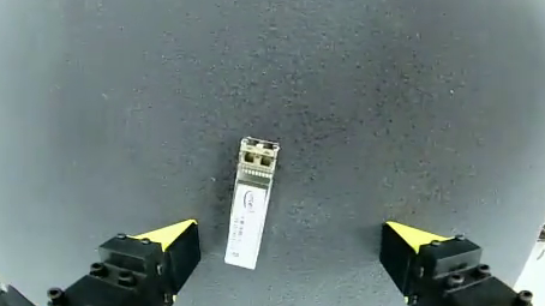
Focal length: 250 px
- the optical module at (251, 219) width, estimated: 1.3 centimeters
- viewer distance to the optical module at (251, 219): 9.3 centimeters
